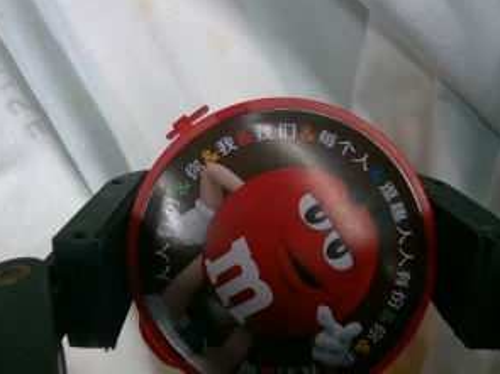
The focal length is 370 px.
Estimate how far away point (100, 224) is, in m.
0.07
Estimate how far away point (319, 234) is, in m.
0.06
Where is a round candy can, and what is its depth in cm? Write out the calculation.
Pixel: (280, 222)
Opposite edges: (129, 236), (433, 236)
Apparent size = 433 - 129 = 304 px
Real size ≈ 5.5 cm
Depth = focal length × real size / apparent size = 370 × 5.5 / 304 = 6.7 cm
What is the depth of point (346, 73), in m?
0.15
